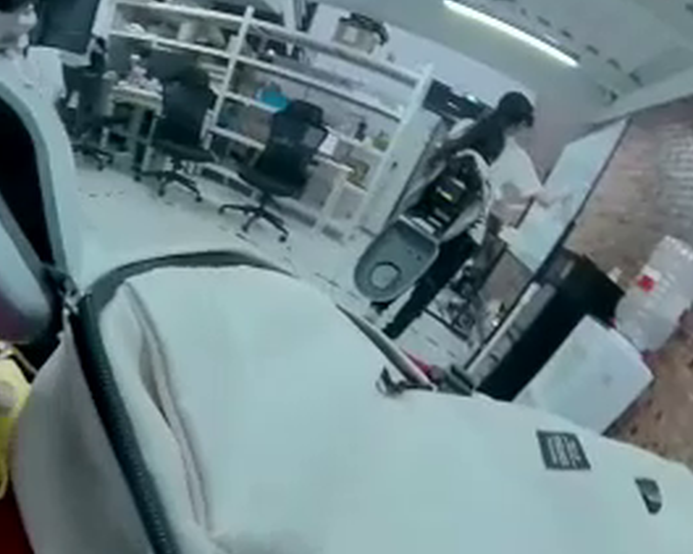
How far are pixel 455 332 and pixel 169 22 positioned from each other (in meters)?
4.635

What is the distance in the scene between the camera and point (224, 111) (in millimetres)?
4400

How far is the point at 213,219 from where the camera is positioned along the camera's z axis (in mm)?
3261

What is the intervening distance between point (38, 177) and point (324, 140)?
3.780m

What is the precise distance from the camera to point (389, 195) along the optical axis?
502.6 cm

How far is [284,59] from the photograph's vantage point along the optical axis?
4.608 m

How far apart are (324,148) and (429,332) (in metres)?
2.009

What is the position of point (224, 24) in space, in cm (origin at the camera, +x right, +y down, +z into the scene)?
(-115.1, -299.6, 437.3)

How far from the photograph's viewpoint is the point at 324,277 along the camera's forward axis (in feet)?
10.363

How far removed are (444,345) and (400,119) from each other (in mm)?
2419

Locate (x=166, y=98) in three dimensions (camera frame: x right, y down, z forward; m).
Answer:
(-1.516, -1.752, 3.456)

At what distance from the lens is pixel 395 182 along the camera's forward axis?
5.025m

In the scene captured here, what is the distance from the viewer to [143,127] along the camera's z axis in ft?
13.043

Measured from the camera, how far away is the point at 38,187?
0.120m

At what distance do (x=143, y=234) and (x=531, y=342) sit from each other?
93.99 inches

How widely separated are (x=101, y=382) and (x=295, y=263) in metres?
3.047

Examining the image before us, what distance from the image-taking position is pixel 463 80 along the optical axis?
4794 millimetres

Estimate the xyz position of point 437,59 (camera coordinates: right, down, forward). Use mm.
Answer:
(1130, -2434, 4691)
